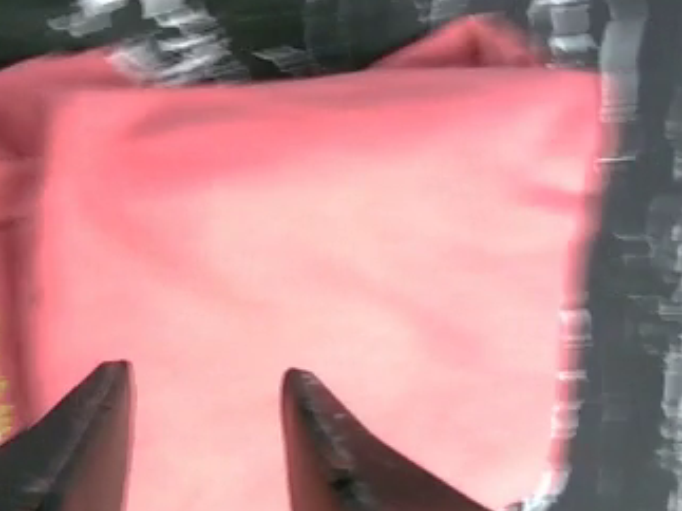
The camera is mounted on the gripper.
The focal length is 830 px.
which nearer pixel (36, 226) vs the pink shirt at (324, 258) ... pixel (36, 226)
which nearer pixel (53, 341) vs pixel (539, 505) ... pixel (53, 341)
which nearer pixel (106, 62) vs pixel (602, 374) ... pixel (106, 62)
